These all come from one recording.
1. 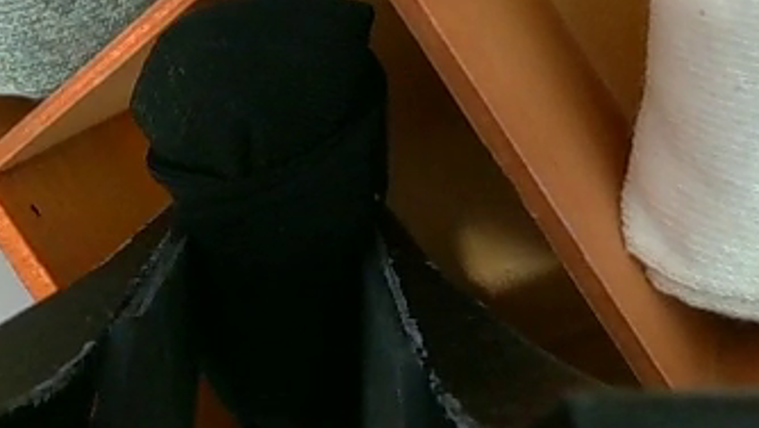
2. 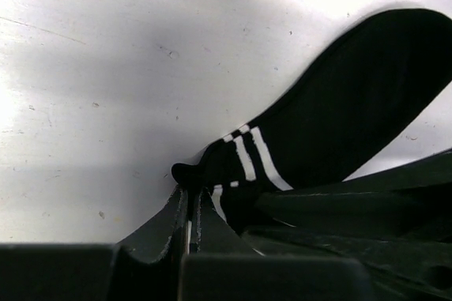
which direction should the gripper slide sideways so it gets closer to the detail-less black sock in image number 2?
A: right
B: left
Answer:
A
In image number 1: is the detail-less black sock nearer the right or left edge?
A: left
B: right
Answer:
A
